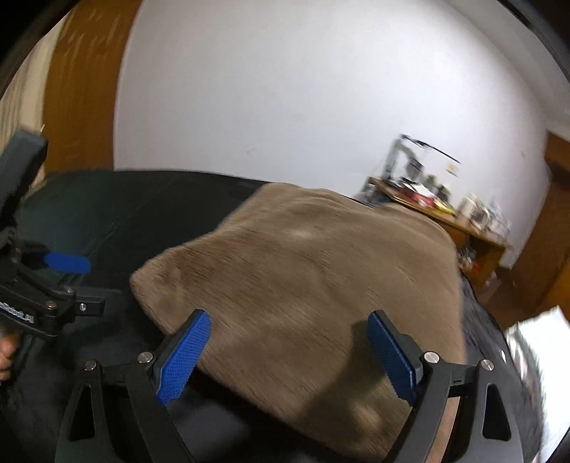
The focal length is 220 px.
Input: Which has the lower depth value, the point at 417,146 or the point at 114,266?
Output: The point at 114,266.
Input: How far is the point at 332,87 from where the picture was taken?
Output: About 1.17 meters.
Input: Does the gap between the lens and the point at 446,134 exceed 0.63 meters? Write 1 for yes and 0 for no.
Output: 1
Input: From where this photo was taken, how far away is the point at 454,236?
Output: About 1.26 meters.
